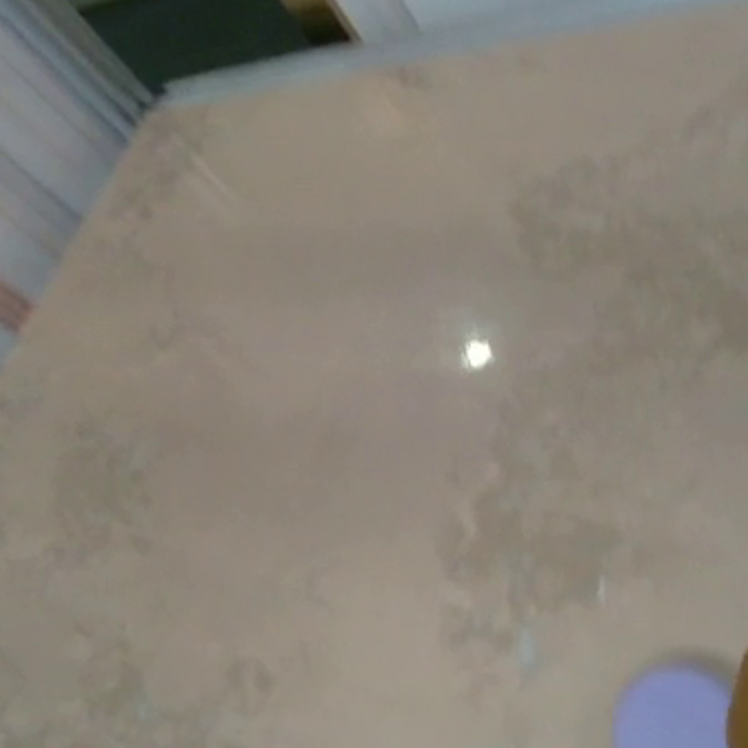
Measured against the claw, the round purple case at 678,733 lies right.
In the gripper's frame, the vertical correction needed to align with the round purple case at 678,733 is 7.6 inches down.
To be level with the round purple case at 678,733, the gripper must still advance 6.2 inches.
